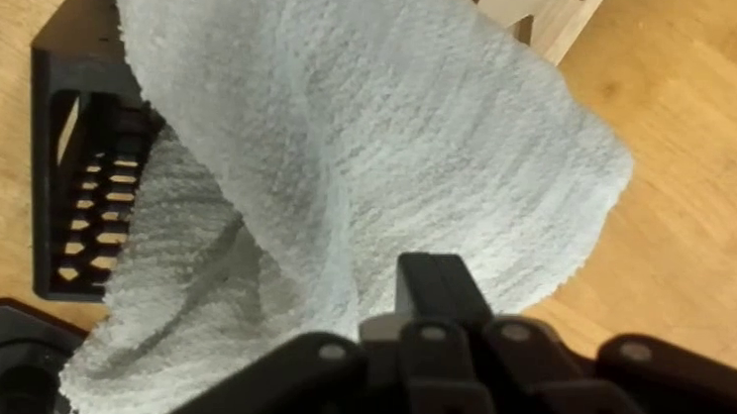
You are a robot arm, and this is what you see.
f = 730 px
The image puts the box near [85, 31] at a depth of 20.5 centimeters.
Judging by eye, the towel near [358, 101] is 19.2 centimeters from the camera.
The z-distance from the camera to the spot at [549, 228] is 22.8 centimeters.
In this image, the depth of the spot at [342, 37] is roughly 18.6 centimeters.
